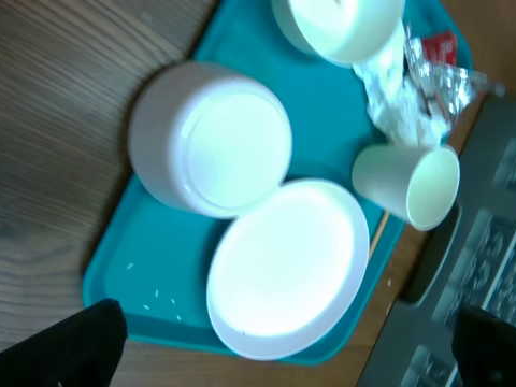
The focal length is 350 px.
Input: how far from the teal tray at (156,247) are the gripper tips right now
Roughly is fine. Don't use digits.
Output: two hundred twelve millimetres
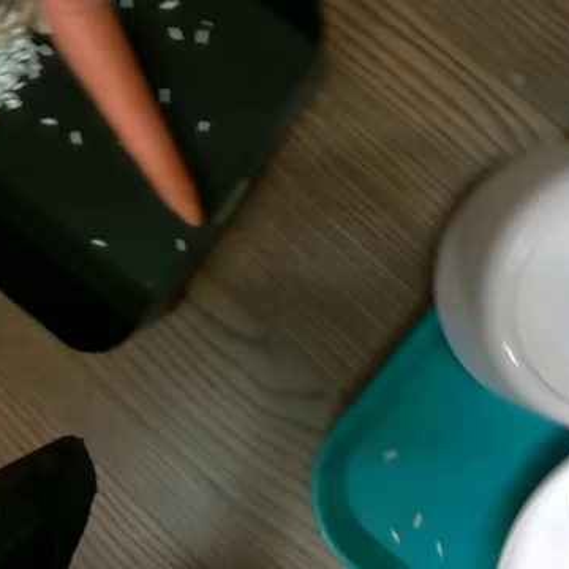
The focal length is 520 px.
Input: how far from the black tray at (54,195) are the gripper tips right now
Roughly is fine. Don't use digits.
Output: two hundred forty millimetres
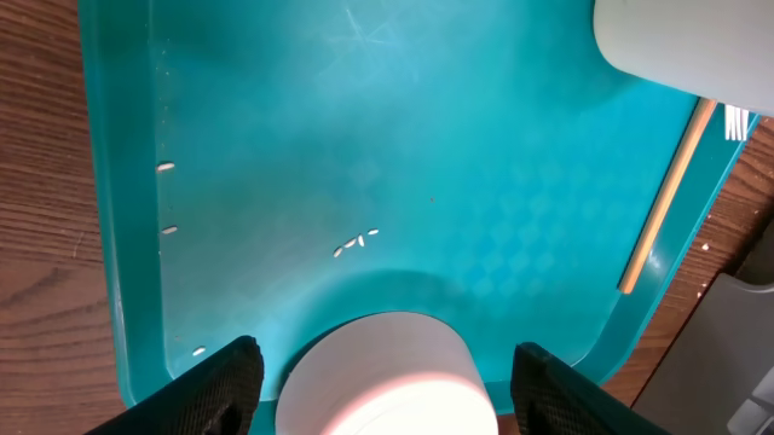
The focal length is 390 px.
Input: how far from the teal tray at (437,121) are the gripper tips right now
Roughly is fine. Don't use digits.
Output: one hundred eleven millimetres
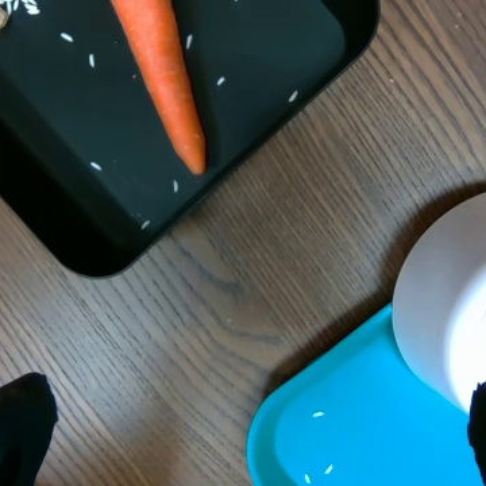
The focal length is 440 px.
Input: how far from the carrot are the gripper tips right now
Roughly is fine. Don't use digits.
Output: one hundred seventy-one millimetres
